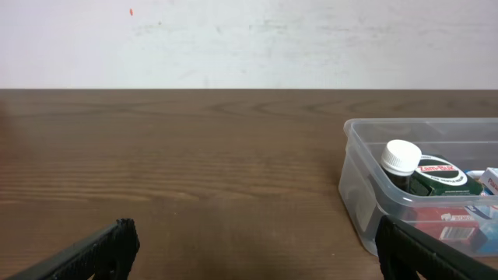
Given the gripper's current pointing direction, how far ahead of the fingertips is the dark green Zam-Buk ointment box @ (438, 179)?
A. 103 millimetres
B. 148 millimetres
B. 148 millimetres
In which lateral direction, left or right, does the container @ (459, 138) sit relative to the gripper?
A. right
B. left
A. right
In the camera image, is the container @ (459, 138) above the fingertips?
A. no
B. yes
B. yes
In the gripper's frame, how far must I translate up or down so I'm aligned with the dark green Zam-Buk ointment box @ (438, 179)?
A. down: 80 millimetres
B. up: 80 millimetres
A. down: 80 millimetres
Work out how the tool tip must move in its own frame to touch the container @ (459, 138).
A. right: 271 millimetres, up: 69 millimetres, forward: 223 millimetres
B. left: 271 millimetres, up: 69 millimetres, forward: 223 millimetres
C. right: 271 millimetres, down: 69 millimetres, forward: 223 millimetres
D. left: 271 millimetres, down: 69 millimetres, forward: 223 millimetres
C. right: 271 millimetres, down: 69 millimetres, forward: 223 millimetres
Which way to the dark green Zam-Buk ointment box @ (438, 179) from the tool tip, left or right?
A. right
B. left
A. right
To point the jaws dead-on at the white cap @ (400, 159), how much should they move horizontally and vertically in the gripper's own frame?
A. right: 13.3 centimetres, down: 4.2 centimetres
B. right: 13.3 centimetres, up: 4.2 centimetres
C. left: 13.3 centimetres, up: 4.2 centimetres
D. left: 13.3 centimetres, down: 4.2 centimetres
A. right: 13.3 centimetres, down: 4.2 centimetres
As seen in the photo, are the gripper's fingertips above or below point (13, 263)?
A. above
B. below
A. above
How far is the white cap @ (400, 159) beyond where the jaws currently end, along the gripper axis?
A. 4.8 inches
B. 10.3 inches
A. 4.8 inches
